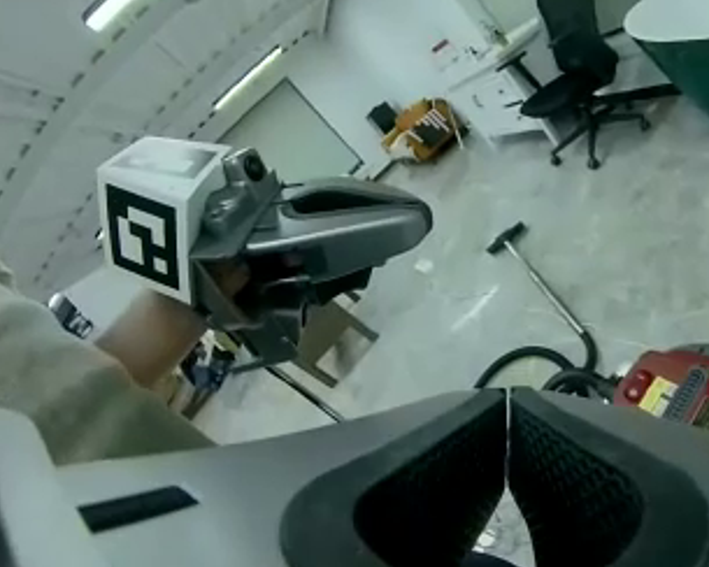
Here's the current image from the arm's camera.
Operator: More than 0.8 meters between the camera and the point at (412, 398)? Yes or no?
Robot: Yes
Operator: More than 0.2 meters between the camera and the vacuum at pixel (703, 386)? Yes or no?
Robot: Yes
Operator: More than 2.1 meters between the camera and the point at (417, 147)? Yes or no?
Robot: Yes
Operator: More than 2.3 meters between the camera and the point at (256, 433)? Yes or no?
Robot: Yes
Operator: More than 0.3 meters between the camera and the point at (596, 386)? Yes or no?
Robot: Yes
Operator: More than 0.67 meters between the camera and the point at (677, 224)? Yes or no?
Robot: Yes
